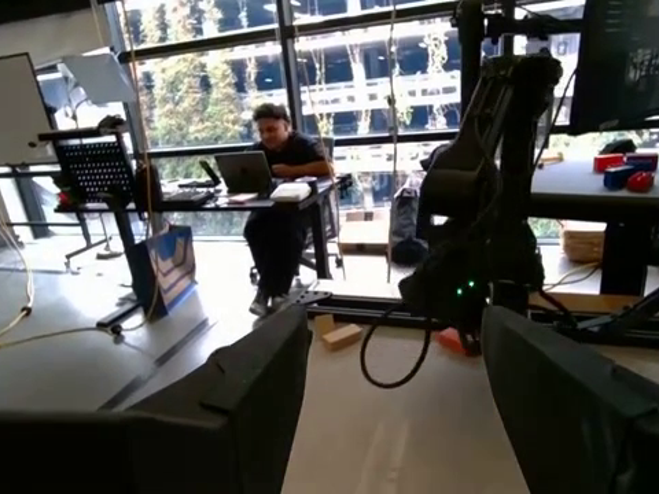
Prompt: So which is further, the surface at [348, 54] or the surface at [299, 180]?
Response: The surface at [348, 54].

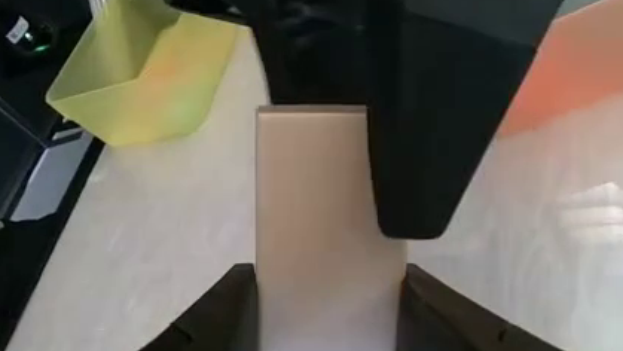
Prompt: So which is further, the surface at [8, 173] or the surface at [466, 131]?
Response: The surface at [8, 173].

